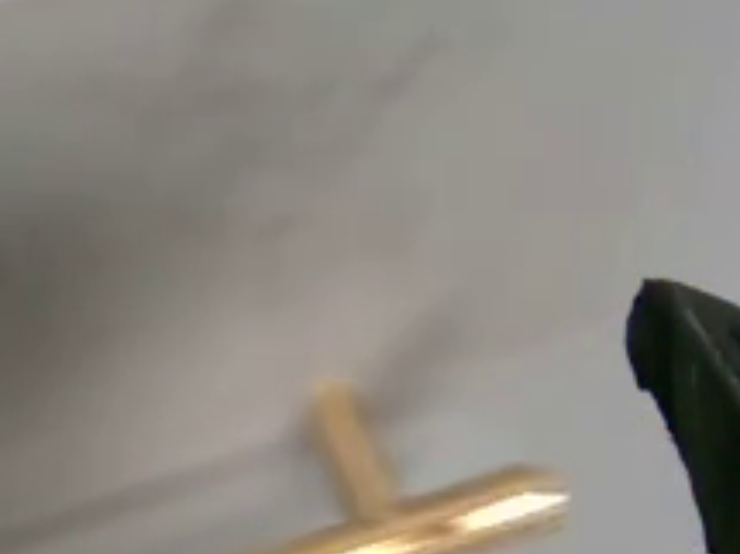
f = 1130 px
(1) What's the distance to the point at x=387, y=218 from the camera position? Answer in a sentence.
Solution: The depth of the point at x=387, y=218 is 17.7 cm.
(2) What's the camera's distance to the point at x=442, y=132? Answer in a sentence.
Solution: The point at x=442, y=132 is at a depth of 16.6 cm.
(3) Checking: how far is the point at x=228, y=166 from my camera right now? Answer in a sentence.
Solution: From where the picture was taken, the point at x=228, y=166 is about 15.3 cm away.
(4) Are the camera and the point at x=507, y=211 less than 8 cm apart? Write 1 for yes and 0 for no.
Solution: 0
